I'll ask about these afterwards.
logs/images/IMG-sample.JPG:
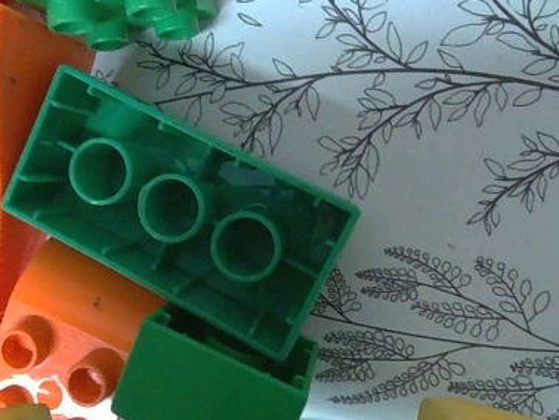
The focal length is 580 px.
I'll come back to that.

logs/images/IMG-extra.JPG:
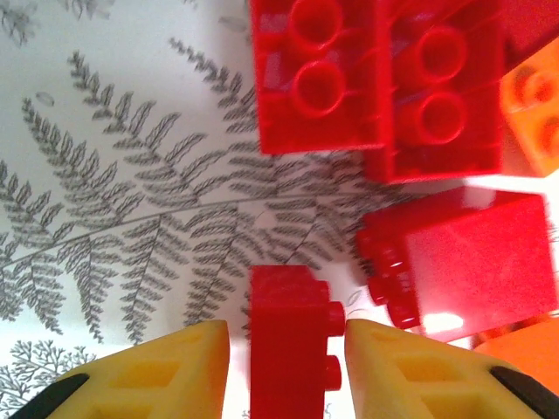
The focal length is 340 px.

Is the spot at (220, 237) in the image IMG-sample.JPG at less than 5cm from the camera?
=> No
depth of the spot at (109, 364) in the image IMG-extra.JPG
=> Maybe 7cm.
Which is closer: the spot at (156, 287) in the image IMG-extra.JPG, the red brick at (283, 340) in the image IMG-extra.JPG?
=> The red brick at (283, 340) in the image IMG-extra.JPG is closer to the camera.
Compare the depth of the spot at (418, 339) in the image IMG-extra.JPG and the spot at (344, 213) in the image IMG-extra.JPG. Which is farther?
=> Farther: the spot at (344, 213) in the image IMG-extra.JPG
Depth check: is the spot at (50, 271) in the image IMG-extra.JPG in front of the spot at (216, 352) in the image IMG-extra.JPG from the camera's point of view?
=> No
